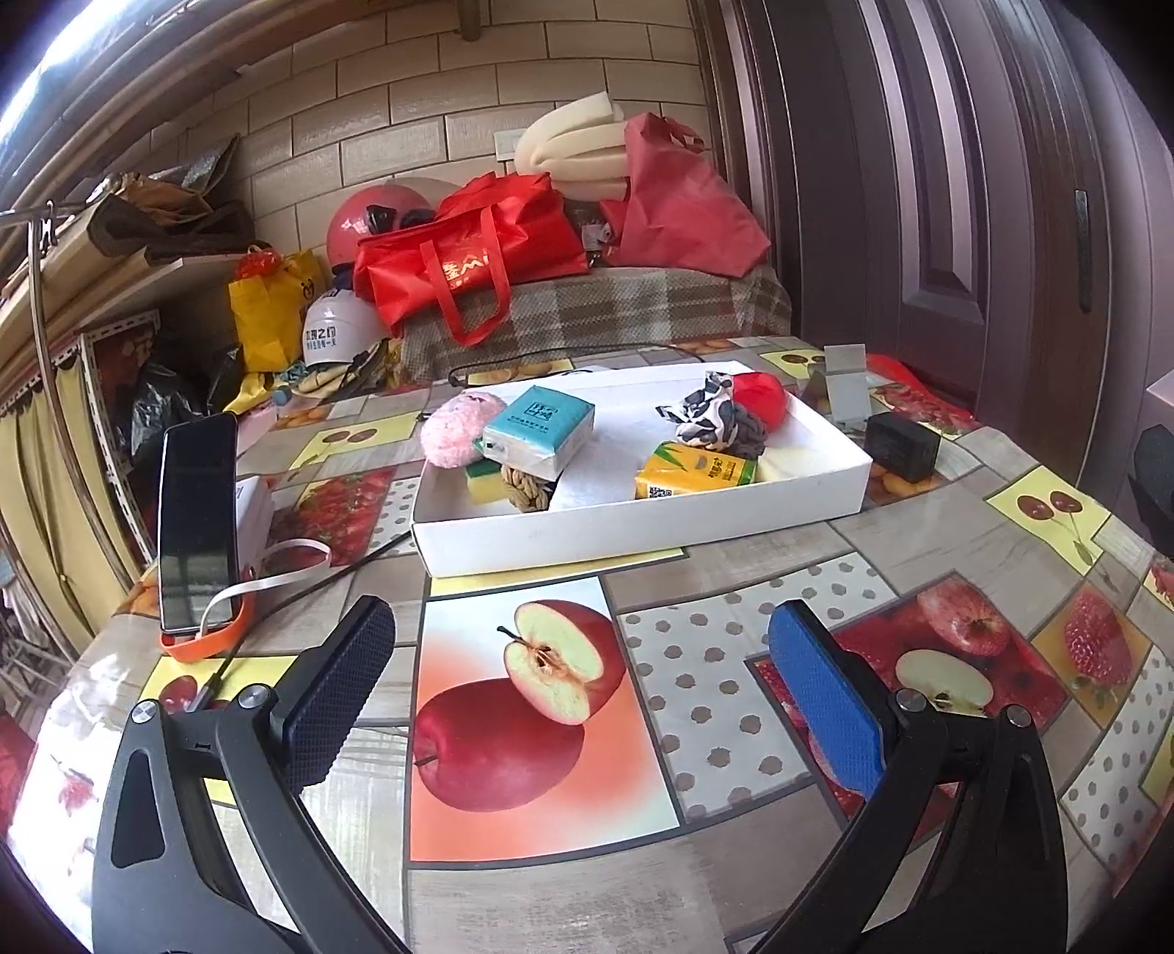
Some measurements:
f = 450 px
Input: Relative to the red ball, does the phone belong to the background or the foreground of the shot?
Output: the foreground
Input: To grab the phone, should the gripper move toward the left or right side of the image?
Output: left
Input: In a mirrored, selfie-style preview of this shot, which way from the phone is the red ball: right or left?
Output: left
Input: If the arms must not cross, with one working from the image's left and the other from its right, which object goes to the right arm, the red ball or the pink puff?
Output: the red ball
